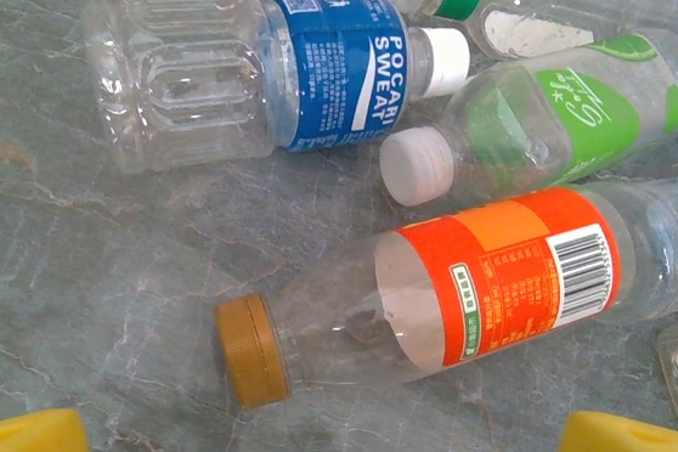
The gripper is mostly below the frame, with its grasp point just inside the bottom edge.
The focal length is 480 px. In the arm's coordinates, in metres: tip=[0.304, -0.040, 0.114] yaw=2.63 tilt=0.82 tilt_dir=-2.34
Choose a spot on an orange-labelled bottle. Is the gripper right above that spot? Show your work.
Orange-labelled bottle: pixel (480, 286)
Going straight down, the gripper lands at: (257, 427)
Gap right in the image ≈ 0.067 m
Gap up in the image ≈ 0.046 m
Image right, in the arm's axes = (cos(yaw), sin(yaw)) = (cos(2.63), sin(2.63)) = (-0.872, 0.490)
Image up, in the arm's axes = (-sin(yaw), cos(yaw)) = (-0.490, -0.872)
Move = gap right × image right + gap up × image up = 0.067 × (-0.872, 0.490) + 0.046 × (-0.490, -0.872) = (-0.081, -0.007) m
New position = tip + move = (0.304, -0.040) + (-0.081, -0.007) = (0.223, -0.047) m
Length of the move = √((-0.081)² + (-0.007)²) = 0.081 m
Lined up (within 0.02 m)? 0.081 ≥ 0.02, so no
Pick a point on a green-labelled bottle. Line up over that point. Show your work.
Green-labelled bottle: pixel (541, 124)
Going straight down, the gripper lands at: (257, 427)
Gap right in the image ≈ 0.105 m
Gap up in the image ≈ 0.117 m
Image right, in the arm's axes = (cos(yaw), sin(yaw)) = (cos(2.63), sin(2.63)) = (-0.872, 0.490)
Image up, in the arm's axes = (-sin(yaw), cos(yaw)) = (-0.490, -0.872)
Move = gap right × image right + gap up × image up = 0.105 × (-0.872, 0.490) + 0.117 × (-0.490, -0.872) = (-0.149, -0.051) m
New position = tip + move = (0.304, -0.040) + (-0.149, -0.051) = (0.155, -0.091) m
Length of the move = √((-0.149)² + (-0.051)²) = 0.157 m
Lined up before the move (within 0.02 m)? 0.157 ≥ 0.02, so no
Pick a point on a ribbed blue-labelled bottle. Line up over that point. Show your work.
Ribbed blue-labelled bottle: pixel (263, 74)
Going straight down, the gripper lands at: (257, 427)
Gap right in the image ≈ -0.010 m
Gap up in the image ≈ 0.122 m
Image right, in the arm's axes = (cos(yaw), sin(yaw)) = (cos(2.63), sin(2.63)) = (-0.872, 0.490)
Image up, in the arm's axes = (-sin(yaw), cos(yaw)) = (-0.490, -0.872)
Move = gap right × image right + gap up × image up = -0.010 × (-0.872, 0.490) + 0.122 × (-0.490, -0.872) = (-0.051, -0.111) m
New position = tip + move = (0.304, -0.040) + (-0.051, -0.111) = (0.253, -0.151) m
Length of the move = √((-0.051)² + (-0.111)²) = 0.122 m
Lined up before the move (within 0.02 m)? 0.122 ≥ 0.02, so no
